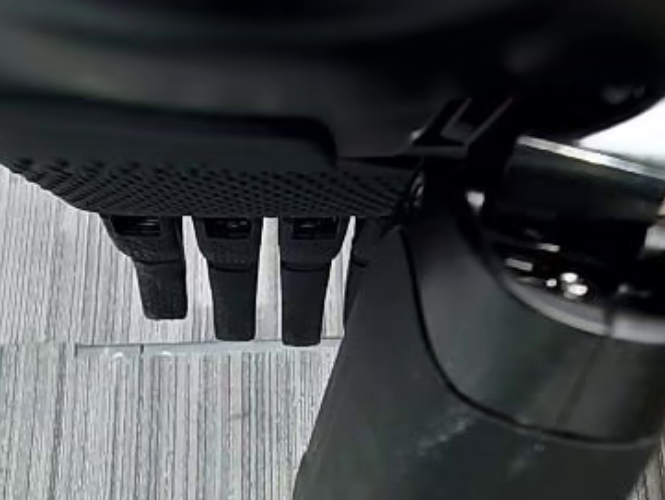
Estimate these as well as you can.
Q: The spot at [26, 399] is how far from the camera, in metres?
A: 0.534 metres
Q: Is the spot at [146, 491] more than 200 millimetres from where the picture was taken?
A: Yes
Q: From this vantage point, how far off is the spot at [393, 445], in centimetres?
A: 5.9 centimetres
